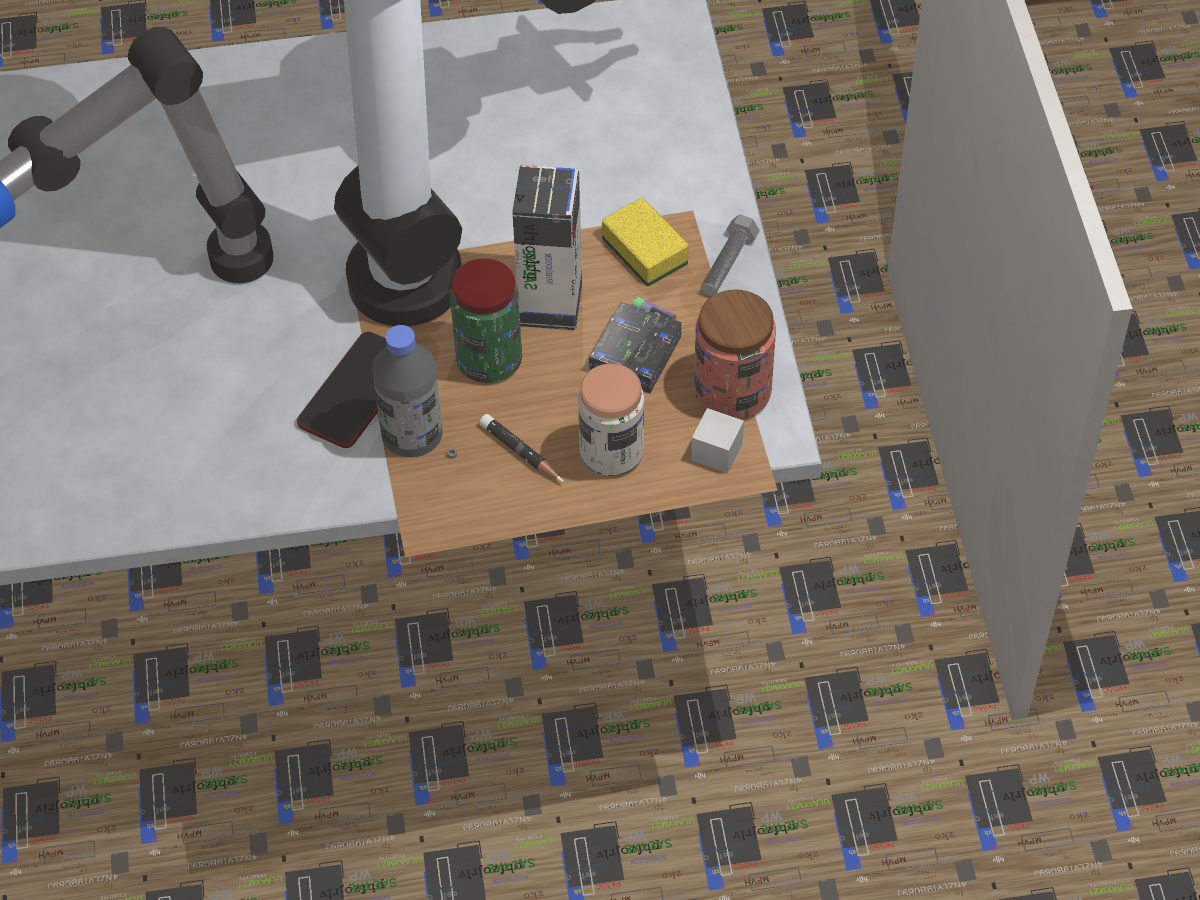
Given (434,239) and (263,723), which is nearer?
(434,239)

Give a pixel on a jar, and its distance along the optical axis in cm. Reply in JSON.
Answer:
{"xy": [611, 419], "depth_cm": 262.5}

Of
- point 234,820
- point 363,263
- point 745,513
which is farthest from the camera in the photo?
point 745,513

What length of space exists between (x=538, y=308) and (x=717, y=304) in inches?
9.03

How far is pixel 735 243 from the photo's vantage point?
286.5 cm

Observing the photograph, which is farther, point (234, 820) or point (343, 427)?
point (234, 820)

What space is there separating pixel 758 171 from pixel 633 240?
980mm

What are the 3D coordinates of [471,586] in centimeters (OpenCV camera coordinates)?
(-17.3, 18.3, 337.4)

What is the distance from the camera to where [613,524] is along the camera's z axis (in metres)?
3.43

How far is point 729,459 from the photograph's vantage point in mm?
2694

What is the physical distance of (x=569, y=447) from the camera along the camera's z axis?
2732mm

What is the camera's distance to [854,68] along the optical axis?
12.857 feet

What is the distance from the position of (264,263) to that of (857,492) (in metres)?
0.98

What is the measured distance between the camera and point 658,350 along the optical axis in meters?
2.77

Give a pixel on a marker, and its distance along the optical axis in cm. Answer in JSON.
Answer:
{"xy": [517, 446], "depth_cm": 271.7}

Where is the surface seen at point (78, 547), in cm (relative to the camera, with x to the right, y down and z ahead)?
(-55.3, 10.3, 266.5)

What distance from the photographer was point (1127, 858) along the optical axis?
313.0 centimetres

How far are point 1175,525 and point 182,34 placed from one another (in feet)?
5.66

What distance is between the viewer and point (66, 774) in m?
3.22
